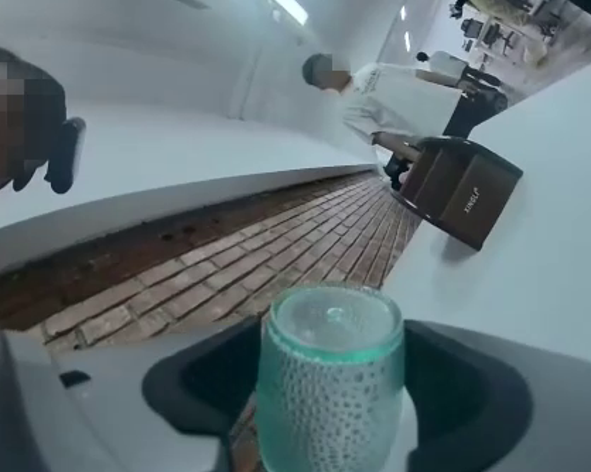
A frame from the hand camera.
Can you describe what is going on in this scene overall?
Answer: A gripper holds a translucent greenish object between its dark jaws in a bright room with white walls. A brown box with compartments sits on a white surface, and people are in the background. The view is tilted, with a brick-patterned floor running through the middle.
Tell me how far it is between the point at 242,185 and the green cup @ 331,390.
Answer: approx. 0.875 m
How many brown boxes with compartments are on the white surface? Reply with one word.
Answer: One
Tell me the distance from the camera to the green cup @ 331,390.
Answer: approx. 0.068 m
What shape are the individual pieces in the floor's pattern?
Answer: They are rectangular, like bricks.
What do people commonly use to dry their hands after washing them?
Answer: A towel
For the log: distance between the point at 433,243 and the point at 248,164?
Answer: approx. 0.848 m
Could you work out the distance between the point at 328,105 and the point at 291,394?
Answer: approx. 3.605 m
